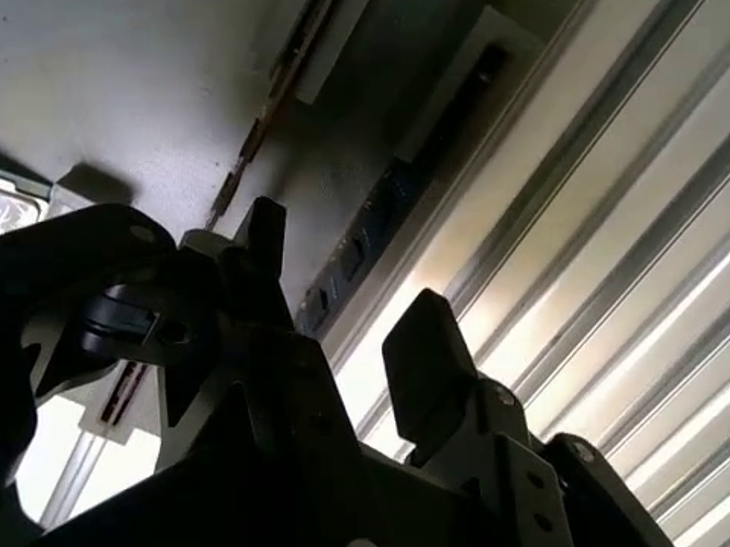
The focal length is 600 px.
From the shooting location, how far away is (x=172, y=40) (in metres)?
0.14

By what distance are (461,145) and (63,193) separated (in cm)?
10.3

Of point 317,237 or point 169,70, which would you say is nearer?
point 169,70

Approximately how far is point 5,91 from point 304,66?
0.255 ft

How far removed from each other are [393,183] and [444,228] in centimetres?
3.1

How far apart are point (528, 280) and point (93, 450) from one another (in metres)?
0.16

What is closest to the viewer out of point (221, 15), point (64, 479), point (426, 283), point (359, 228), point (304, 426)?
point (304, 426)

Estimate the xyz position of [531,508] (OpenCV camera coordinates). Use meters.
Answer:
(0.023, 0.033, 0.085)

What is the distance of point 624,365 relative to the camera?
201 millimetres

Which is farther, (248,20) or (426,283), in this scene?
(426,283)

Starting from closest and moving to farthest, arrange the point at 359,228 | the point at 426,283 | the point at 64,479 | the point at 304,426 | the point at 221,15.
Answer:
the point at 304,426
the point at 221,15
the point at 359,228
the point at 426,283
the point at 64,479

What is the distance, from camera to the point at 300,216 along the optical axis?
163 mm

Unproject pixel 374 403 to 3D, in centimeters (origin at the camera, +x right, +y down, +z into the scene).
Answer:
(0.3, 4.4, 20.2)

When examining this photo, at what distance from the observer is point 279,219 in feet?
0.45

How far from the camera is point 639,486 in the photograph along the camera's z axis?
226 millimetres

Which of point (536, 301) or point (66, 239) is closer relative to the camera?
point (66, 239)

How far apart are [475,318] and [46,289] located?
0.437 ft

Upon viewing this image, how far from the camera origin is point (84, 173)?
0.499 feet

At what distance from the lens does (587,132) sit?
0.545ft

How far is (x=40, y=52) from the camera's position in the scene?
14.0 centimetres

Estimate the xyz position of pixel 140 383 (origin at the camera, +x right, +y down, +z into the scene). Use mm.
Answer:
(-61, 30, 159)

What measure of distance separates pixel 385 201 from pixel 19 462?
105 mm

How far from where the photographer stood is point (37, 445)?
0.20 m
